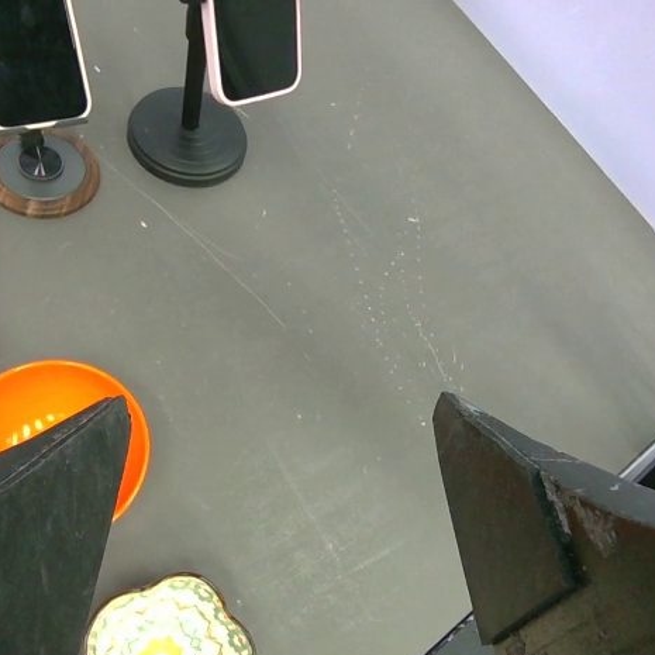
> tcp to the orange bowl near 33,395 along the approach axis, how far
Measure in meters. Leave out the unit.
0.115
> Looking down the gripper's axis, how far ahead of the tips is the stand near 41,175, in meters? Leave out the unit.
0.312
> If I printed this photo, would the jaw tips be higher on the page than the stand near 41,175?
no
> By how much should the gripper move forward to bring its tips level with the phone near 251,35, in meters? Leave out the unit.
0.313
